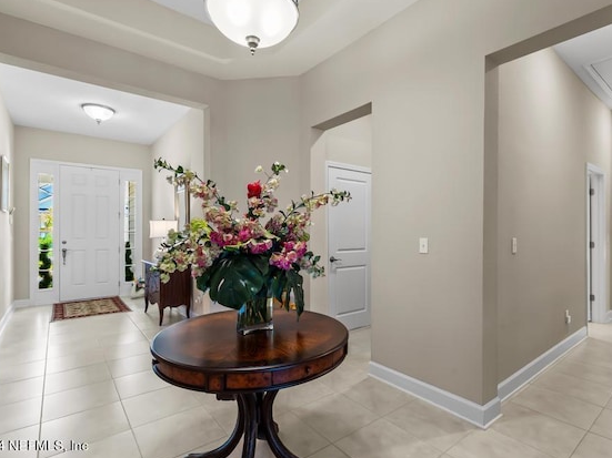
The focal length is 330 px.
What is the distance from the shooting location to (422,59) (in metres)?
2.40

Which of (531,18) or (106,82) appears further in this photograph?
(106,82)

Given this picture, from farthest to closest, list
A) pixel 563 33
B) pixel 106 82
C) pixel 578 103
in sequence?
1. pixel 578 103
2. pixel 106 82
3. pixel 563 33

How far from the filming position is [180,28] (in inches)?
118

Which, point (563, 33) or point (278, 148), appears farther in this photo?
point (278, 148)

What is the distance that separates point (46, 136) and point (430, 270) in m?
6.50

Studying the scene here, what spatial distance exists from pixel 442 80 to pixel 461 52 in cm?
19

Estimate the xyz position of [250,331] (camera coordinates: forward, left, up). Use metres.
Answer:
(1.59, 0.26, -0.49)

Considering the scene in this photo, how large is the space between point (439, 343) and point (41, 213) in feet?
21.3

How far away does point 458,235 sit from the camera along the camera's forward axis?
2192 millimetres

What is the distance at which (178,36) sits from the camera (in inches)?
118

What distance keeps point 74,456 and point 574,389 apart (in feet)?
11.3

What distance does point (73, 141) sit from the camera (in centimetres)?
594

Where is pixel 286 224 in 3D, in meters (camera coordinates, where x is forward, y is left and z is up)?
(1.61, 0.09, 0.02)

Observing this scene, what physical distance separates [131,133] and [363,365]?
5.42 metres

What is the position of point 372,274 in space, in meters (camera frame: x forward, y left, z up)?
(2.82, -0.57, -0.39)

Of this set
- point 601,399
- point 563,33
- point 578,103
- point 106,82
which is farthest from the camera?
point 578,103

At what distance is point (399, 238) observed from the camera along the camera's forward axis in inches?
102

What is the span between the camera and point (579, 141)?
3.64 m

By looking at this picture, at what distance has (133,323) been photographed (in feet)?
14.8

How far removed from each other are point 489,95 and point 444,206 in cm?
75

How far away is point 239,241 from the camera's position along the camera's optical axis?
1.45 meters
